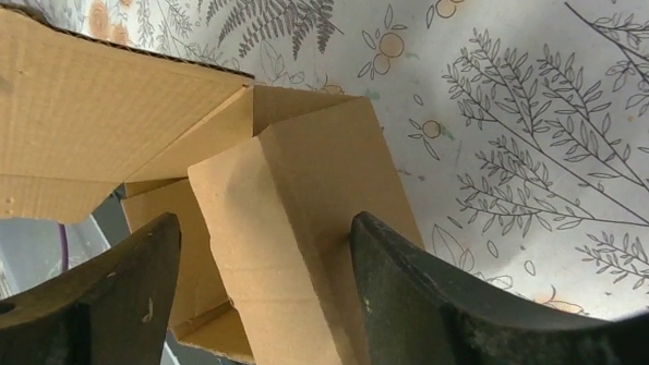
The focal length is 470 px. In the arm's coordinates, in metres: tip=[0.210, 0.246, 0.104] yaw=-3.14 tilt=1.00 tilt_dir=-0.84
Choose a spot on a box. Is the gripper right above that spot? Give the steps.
Box: at (261, 159)
Spot straight below the gripper: (267, 219)
Offset right in the picture ≈ 0.000 m
Offset up in the picture ≈ 0.020 m
Picture right, in the arm's axes = (cos(yaw), sin(yaw)) = (cos(-3.14), sin(-3.14)) = (-1.000, -0.002)
Picture up, in the arm's axes = (-sin(yaw), cos(yaw)) = (0.002, -1.000)
Move = offset right * picture right + offset up * picture up = 0.000 * (-1.000, -0.002) + 0.020 * (0.002, -1.000) = (0.000, -0.020) m
Goal = tip + move = (0.210, 0.246) + (0.000, -0.020) = (0.210, 0.226) m
Length of the move = sqrt(0.000^2 + (-0.020)^2) = 0.02000 m
Lined up (within 0.02 m)? 0.02000 >= 0.02, so no
